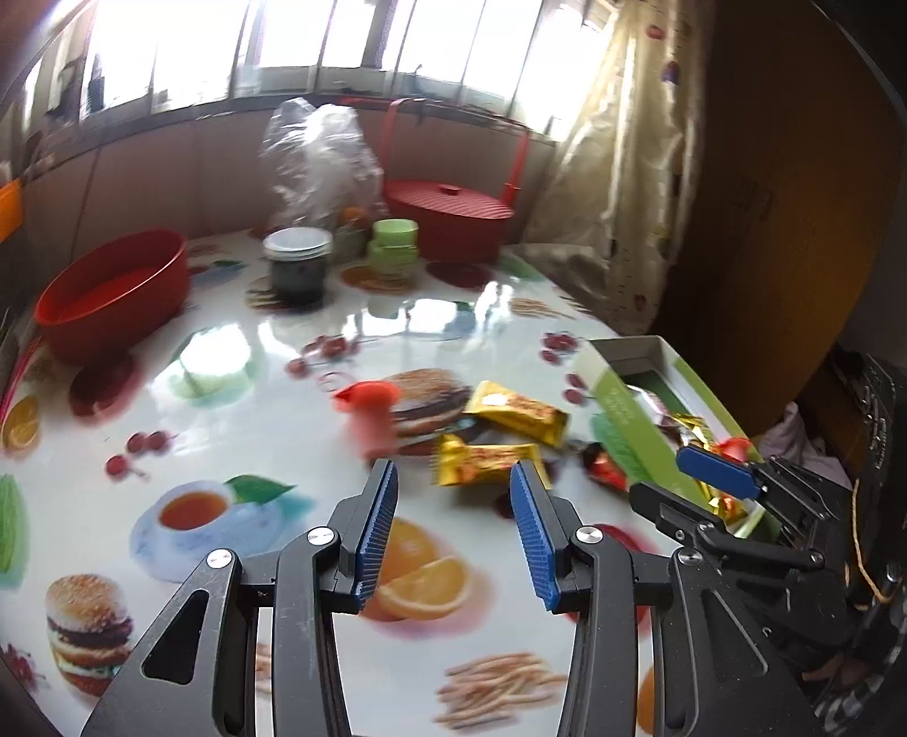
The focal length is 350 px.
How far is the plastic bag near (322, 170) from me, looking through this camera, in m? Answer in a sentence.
The z-distance from the camera to the plastic bag near (322, 170) is 0.345 metres.
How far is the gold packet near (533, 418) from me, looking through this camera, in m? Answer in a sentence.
The z-distance from the camera to the gold packet near (533, 418) is 0.257 metres.
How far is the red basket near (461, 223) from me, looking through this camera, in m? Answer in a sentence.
The z-distance from the camera to the red basket near (461, 223) is 0.441 metres.
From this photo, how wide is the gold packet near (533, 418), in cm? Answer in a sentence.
The physical width of the gold packet near (533, 418) comes out to 2.7 centimetres.
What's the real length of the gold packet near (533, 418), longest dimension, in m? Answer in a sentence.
Physically, the gold packet near (533, 418) is about 0.079 metres in length.
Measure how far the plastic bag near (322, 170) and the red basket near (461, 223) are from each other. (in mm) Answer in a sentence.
The distance separating the plastic bag near (322, 170) and the red basket near (461, 223) is roughly 198 millimetres.
